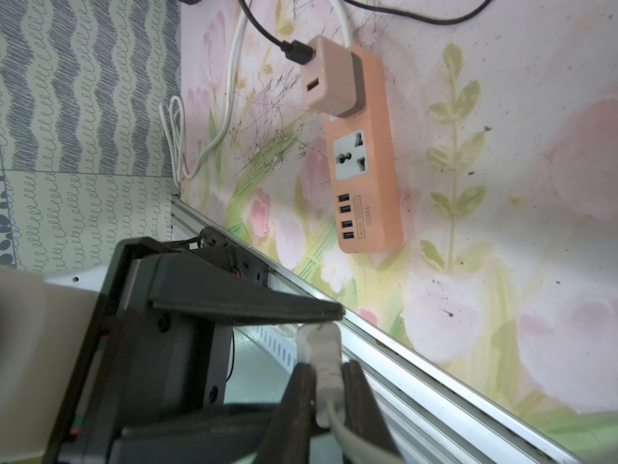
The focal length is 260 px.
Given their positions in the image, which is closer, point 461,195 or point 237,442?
point 237,442

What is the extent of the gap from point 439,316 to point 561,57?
0.178 meters

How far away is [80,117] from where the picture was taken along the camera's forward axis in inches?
19.86

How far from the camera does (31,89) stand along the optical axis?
17.94 inches

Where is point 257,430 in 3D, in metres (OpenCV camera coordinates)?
(-0.018, 0.065, 0.094)

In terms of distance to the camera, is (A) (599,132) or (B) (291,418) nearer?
(B) (291,418)

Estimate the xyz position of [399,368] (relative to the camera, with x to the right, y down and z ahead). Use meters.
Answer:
(0.085, 0.118, 0.239)

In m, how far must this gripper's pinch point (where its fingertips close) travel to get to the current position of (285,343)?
0.279

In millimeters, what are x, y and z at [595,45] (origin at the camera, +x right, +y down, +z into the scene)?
(157, -95, 131)

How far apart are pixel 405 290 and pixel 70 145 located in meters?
0.628

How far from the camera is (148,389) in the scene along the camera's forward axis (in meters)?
0.107

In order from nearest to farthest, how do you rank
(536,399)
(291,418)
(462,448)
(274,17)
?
(291,418), (536,399), (462,448), (274,17)

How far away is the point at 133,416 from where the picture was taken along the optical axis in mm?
100

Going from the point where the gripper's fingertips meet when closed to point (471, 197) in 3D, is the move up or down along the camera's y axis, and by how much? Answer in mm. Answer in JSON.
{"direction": "up", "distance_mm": 73}

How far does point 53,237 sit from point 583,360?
76.0cm

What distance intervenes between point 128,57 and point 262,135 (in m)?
0.381

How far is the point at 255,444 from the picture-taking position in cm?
9.3

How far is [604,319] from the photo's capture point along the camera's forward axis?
139 mm

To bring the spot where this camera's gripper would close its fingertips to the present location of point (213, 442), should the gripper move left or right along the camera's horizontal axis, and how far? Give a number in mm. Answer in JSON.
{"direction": "left", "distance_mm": 39}

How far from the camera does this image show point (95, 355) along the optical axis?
0.108m

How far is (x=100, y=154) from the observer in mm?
539

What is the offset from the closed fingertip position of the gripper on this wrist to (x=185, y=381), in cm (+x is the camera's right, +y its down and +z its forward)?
(-6.6, 1.8, 3.5)

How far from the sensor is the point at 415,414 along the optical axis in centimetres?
23.1

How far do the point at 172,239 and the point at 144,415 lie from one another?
631 mm

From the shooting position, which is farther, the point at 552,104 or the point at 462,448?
the point at 462,448

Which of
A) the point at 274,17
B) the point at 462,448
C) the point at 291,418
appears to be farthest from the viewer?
the point at 274,17

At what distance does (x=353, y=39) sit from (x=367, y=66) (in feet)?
0.187
